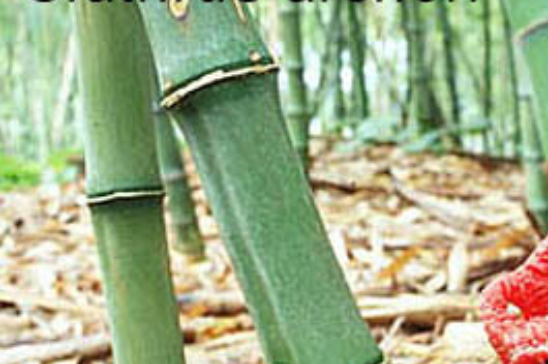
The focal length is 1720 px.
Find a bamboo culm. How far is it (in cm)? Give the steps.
Position in the image: (176, 191)
Endpoints: (160, 112), (193, 257)
Span in the image = sqrt((193 - 160)^2 + (257 - 112)^2) = 149 px
True span ≈ 12.9 cm
Depth = focal length * true span / span in the image = 1720 * 12.9 / 149 = 148.9 cm
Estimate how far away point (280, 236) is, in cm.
56.1
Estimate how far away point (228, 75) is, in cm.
54.9
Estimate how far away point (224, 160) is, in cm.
55.7
